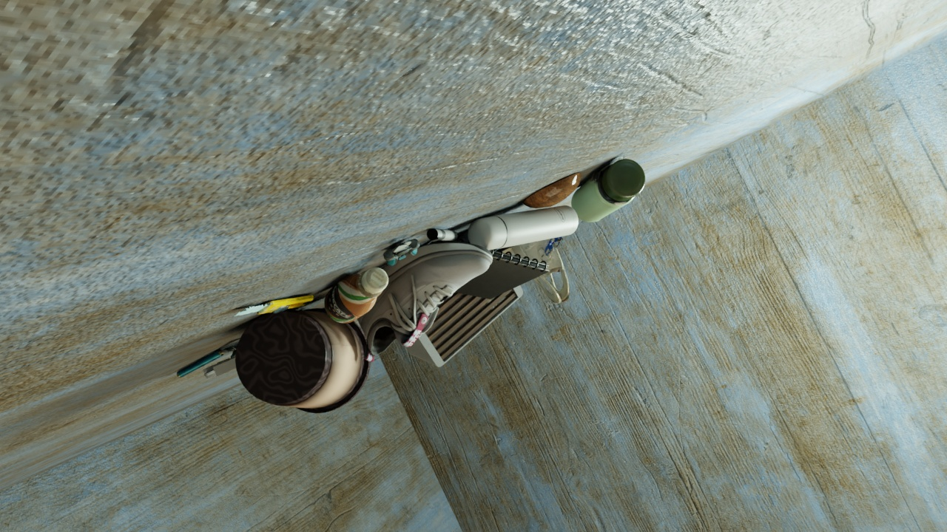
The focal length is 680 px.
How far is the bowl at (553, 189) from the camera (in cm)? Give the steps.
Edges: (523, 204), (581, 175)
True size across the line of sight ≈ 10.4 cm
Size in pixels = sqrt((581 - 523)^2 + (204 - 175)^2) = 65 px
Depth = focal length * true size / size in pixels = 680 * 10.4 / 65 = 108.8 cm
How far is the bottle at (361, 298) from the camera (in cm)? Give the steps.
Edges: (328, 315), (386, 272)
True size across the line of sight ≈ 10.1 cm
Size in pixels = sqrt((386 - 328)^2 + (315 - 272)^2) = 72 px
Depth = focal length * true size / size in pixels = 680 * 10.1 / 72 = 95.4 cm
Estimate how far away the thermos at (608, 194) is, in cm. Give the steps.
Edges: (574, 210), (642, 169)
True size across the line of sight ≈ 14.3 cm
Size in pixels = sqrt((642 - 574)^2 + (210 - 169)^2) = 79 px
Depth = focal length * true size / size in pixels = 680 * 14.3 / 79 = 123.1 cm
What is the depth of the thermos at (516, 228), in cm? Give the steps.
Edges: (467, 237), (578, 217)
True size across the line of sight ≈ 18.3 cm
Size in pixels = sqrt((578 - 467)^2 + (237 - 217)^2) = 113 px
Depth = focal length * true size / size in pixels = 680 * 18.3 / 113 = 110.1 cm
